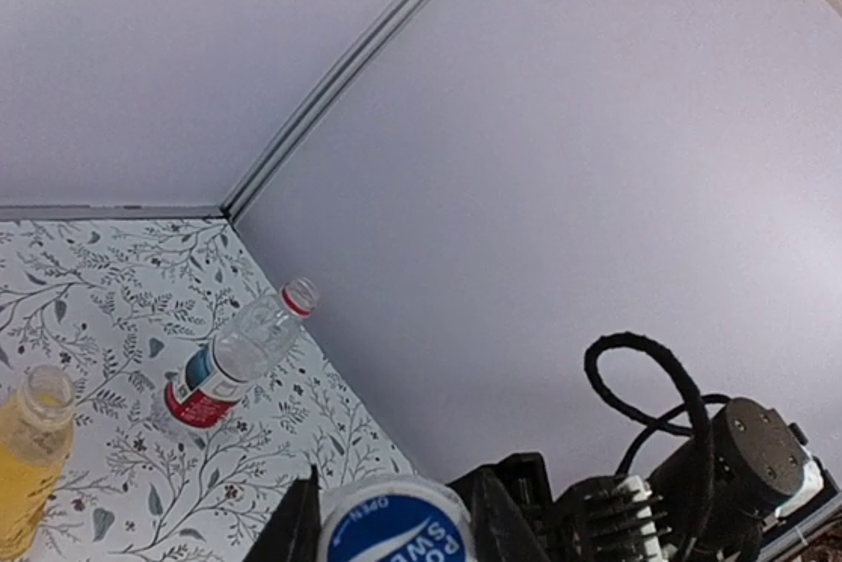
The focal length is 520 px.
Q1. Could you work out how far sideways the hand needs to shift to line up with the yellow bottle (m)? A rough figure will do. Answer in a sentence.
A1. Measured sideways from the fingers, the position of the yellow bottle is 0.18 m to the left.

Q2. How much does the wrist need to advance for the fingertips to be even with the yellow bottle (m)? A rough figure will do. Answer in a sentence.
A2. The along-axis distance from the fingertips to the yellow bottle works out to 0.07 m.

